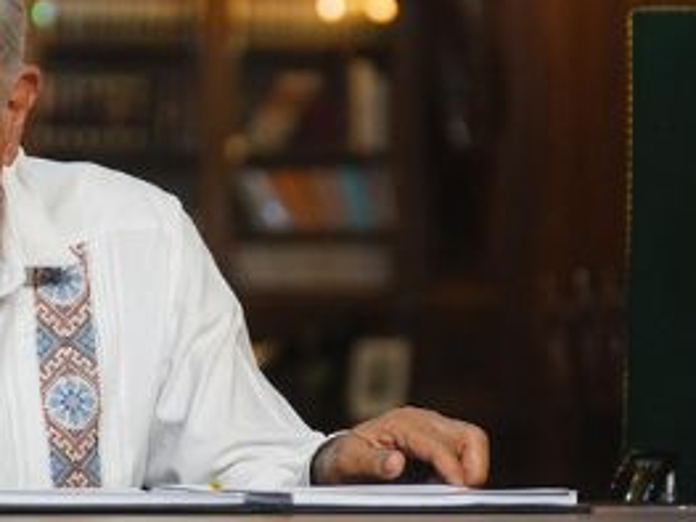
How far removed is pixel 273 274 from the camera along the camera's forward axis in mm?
7821

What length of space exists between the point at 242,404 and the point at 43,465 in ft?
0.61

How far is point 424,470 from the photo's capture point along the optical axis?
8.24ft

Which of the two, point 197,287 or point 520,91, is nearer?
point 197,287

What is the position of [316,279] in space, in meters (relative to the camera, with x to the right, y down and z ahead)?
(-0.08, 0.05, 7.83)

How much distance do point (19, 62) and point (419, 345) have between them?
524 centimetres

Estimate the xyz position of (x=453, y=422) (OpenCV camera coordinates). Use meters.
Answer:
(0.08, 0.12, 2.25)

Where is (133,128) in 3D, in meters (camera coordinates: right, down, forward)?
(-0.57, -0.35, 7.92)

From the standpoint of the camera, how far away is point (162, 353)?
255cm

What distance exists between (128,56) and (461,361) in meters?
1.21

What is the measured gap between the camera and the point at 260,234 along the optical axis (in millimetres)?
7847

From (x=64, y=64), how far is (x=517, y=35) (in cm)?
128

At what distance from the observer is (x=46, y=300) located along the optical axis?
2.51 m

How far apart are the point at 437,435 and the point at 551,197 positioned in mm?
5202

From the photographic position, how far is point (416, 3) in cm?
786

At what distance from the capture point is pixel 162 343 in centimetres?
254

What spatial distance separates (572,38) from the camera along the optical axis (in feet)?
23.9

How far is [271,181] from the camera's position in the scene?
7930 millimetres

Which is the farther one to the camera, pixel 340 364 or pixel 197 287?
pixel 340 364

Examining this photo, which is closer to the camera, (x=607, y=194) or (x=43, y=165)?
(x=43, y=165)

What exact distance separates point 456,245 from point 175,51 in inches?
35.6
